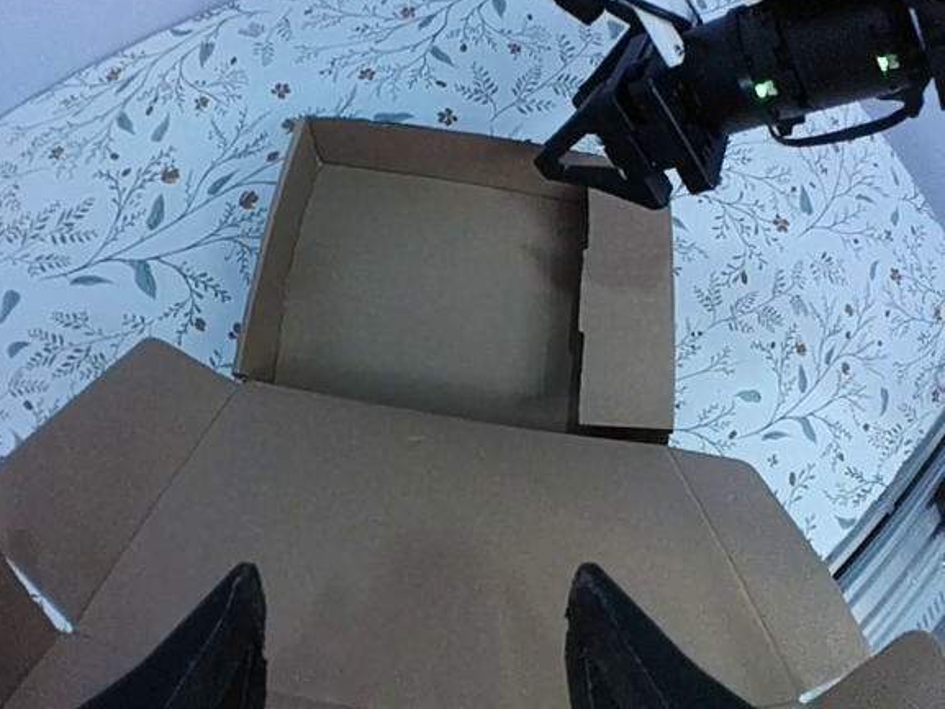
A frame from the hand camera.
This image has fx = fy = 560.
how far do I still have to push forward to be even with the cardboard at [423, 282]
a) 11.9 inches
b) 7.1 inches
Answer: a)
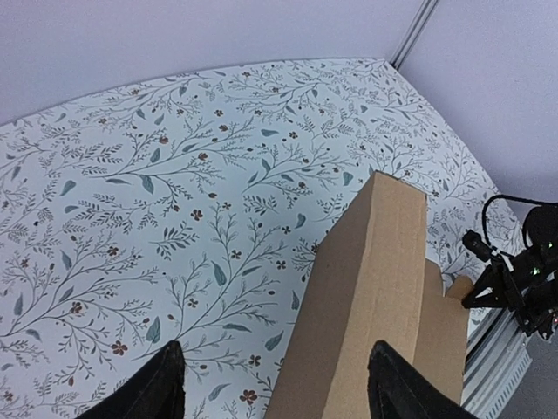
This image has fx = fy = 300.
how far do I still have to push forward to be even with the cardboard at [375, 288]
a) 5.9 inches
b) 12.0 inches
c) 8.4 inches
d) 4.1 inches
Answer: d)
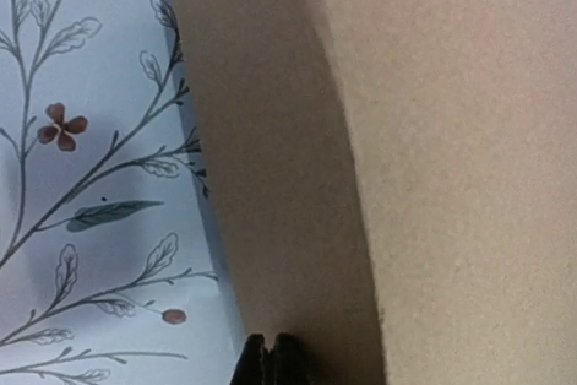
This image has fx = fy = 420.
how far do I still have to push forward to be even with the cardboard at [392, 17]
a) 1.1 inches
b) 2.0 inches
c) 0.6 inches
Answer: c)
